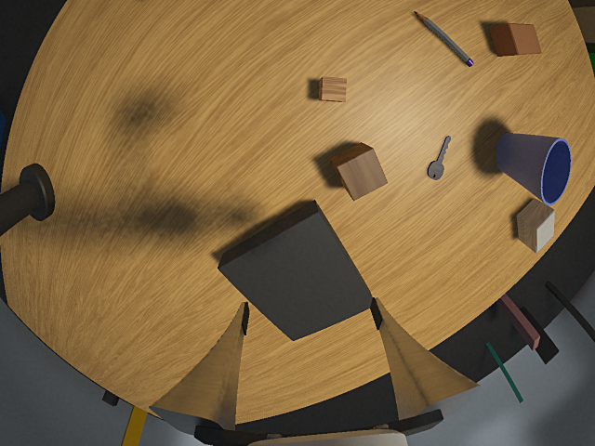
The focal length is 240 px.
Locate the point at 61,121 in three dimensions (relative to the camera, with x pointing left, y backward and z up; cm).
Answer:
(30.3, -18.5, 13.1)

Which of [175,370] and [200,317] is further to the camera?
[175,370]

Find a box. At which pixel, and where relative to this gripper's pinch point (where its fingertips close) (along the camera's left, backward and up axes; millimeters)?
(297,274), offset (8, -120, -6)

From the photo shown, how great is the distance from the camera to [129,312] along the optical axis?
329 millimetres

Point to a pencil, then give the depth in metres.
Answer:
(445, 39), 0.168 metres

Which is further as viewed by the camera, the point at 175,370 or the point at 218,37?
the point at 175,370

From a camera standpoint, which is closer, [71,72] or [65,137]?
[71,72]

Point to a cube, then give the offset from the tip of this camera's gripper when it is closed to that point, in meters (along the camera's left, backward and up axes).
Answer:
[332,89], offset (-0.022, -0.049, 0.164)

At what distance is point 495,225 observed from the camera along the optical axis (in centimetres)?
28.1

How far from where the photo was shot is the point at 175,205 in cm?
24.9

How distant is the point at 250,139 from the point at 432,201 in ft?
0.717

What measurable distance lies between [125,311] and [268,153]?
0.365 m

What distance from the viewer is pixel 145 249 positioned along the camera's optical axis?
273mm

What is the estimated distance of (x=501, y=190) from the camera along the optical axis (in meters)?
0.256

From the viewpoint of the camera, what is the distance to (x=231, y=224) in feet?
0.861

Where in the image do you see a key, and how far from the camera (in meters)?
[437,164], 0.237 meters

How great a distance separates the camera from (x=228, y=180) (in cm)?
24.0

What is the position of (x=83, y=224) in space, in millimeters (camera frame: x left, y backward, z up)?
(307, -252, -2)

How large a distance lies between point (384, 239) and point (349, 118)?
14.7 centimetres

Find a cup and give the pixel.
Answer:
(530, 163)

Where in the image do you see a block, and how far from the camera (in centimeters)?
[359, 170], 20.4 centimeters

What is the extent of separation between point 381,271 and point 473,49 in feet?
1.010

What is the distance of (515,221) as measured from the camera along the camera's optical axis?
11.06 inches
